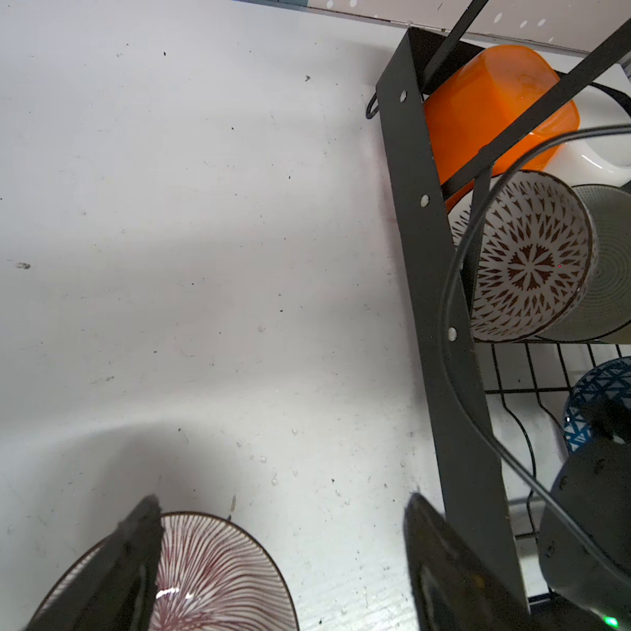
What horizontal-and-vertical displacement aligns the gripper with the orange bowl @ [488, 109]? Right by 0.151 m, then up by 0.092 m.
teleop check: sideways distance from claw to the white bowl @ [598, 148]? Right by 0.282 m.
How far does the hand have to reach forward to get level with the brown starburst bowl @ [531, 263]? Roughly 0.186 m.
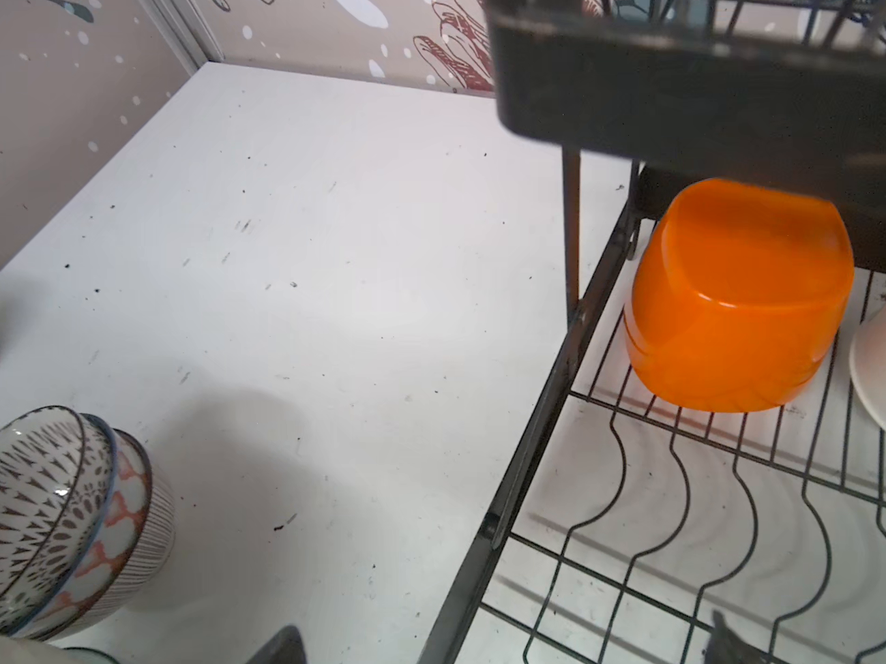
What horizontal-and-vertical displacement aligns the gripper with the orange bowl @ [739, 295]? Right by 0.111 m, then up by 0.026 m.
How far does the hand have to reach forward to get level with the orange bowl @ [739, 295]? Roughly 0.147 m.
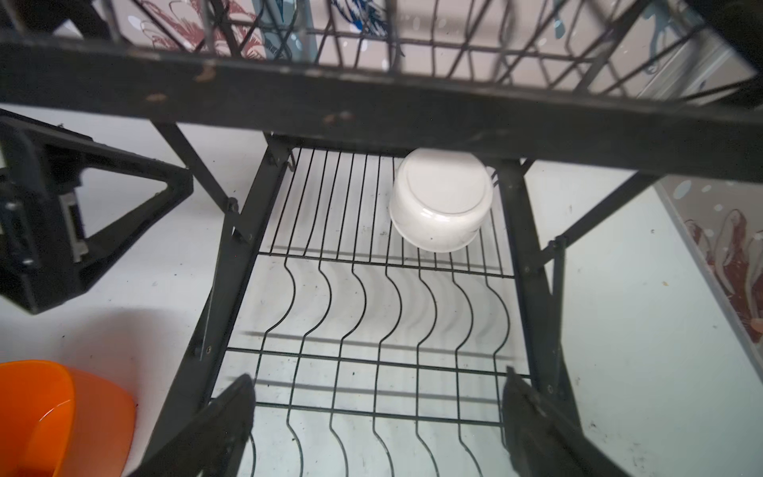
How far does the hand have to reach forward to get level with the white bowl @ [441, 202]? Roughly 0.183 m.
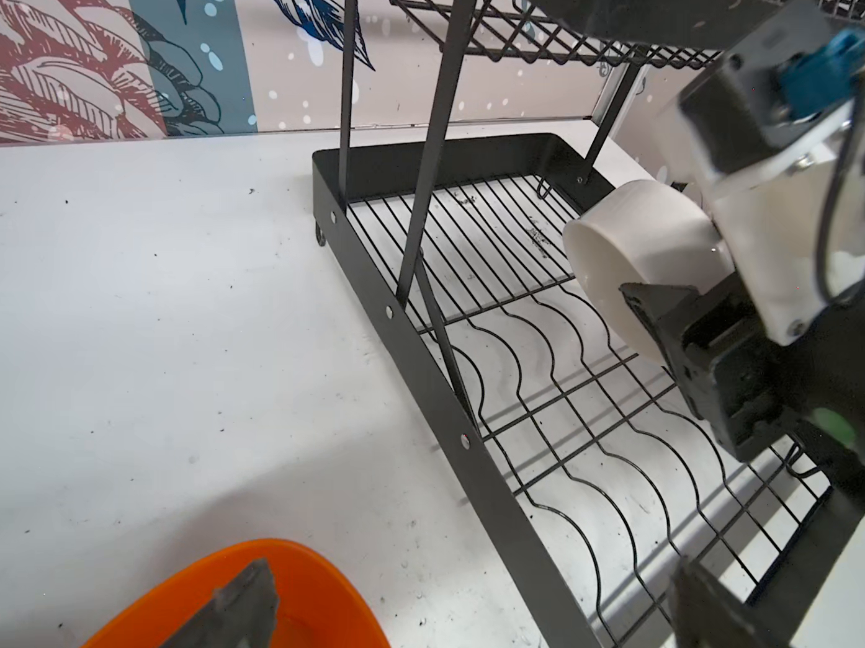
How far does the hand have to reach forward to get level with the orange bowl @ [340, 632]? Roughly 0.053 m.
